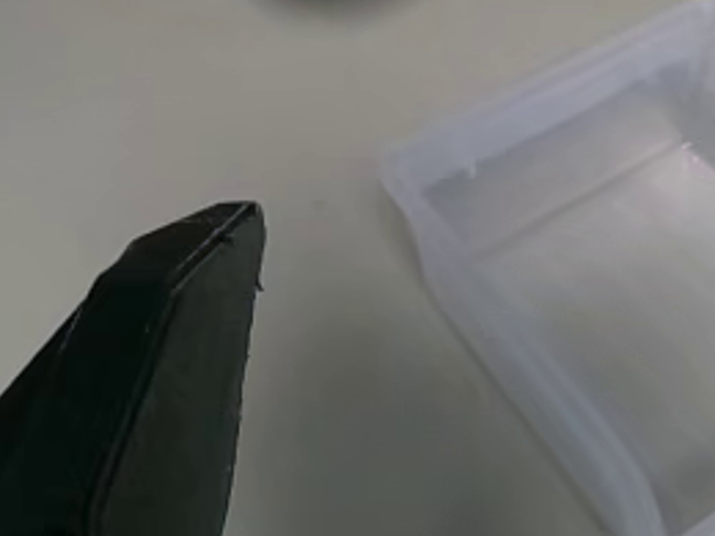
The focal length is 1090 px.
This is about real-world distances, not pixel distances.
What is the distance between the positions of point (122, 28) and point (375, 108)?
9.8 centimetres

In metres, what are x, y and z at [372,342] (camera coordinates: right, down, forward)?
(0.005, 0.018, 0.278)

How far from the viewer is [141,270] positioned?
0.105m

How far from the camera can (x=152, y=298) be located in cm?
10.0

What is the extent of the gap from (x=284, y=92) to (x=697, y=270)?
13.9cm

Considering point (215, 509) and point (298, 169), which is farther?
point (298, 169)

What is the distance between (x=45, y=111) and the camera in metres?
0.349

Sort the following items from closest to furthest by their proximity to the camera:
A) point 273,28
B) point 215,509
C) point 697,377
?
point 215,509
point 697,377
point 273,28

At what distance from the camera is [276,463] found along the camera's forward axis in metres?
0.261

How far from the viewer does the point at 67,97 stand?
352 mm

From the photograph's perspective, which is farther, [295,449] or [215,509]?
[295,449]

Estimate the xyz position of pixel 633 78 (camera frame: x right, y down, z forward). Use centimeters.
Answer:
(7.6, -5.2, 29.0)

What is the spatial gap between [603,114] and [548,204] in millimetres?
30

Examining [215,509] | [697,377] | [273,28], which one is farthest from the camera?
[273,28]

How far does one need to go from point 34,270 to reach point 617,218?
15.9cm

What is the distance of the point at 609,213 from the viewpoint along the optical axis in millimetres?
292

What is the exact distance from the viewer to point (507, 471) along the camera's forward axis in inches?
9.92

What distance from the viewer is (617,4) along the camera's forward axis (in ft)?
1.130

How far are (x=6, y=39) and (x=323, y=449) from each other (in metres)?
0.197

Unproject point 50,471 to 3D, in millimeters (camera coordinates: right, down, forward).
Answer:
(-22, 15, 83)

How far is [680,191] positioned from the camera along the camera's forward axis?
0.965 ft

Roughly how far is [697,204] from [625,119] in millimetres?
31
